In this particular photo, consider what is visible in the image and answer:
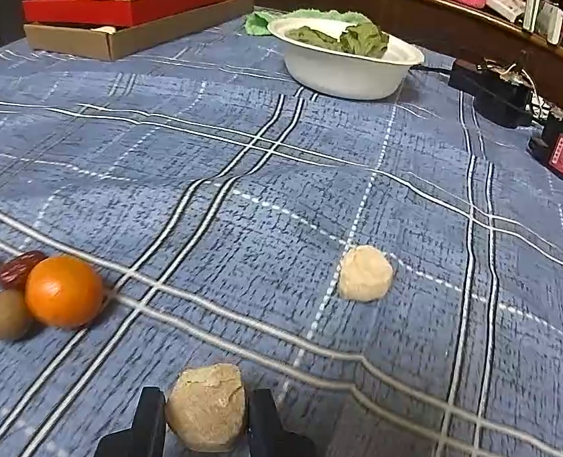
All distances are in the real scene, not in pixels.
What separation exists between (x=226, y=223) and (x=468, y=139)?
24.7cm

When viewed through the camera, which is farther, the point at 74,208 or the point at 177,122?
the point at 177,122

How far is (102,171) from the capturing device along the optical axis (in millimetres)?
244

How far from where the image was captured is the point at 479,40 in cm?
63.7

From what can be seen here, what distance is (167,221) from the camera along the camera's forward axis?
8.19 inches

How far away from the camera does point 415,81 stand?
1.441ft

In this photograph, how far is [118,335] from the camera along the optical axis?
0.154m

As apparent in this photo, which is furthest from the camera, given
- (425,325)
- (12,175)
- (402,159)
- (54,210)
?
(402,159)

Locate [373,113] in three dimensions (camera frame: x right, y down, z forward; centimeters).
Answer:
(8.2, -10.1, 34.4)

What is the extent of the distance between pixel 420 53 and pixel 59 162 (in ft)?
1.085

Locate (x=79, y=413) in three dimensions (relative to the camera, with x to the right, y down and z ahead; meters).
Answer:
(-0.072, 0.066, 0.125)

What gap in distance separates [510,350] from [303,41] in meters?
0.304

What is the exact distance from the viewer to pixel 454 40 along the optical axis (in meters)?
0.662

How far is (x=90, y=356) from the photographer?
0.475 feet

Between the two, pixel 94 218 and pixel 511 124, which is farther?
pixel 511 124

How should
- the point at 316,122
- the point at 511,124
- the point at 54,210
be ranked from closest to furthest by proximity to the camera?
the point at 54,210 < the point at 316,122 < the point at 511,124

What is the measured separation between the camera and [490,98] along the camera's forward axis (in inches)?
15.10

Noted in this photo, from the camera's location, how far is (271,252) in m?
0.201

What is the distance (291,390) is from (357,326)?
4.3 cm

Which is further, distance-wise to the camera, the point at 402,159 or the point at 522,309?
the point at 402,159

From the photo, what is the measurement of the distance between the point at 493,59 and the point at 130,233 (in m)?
0.722

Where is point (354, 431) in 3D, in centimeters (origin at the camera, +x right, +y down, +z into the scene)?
(2.9, 7.1, 13.4)

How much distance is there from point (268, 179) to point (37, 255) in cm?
13.2
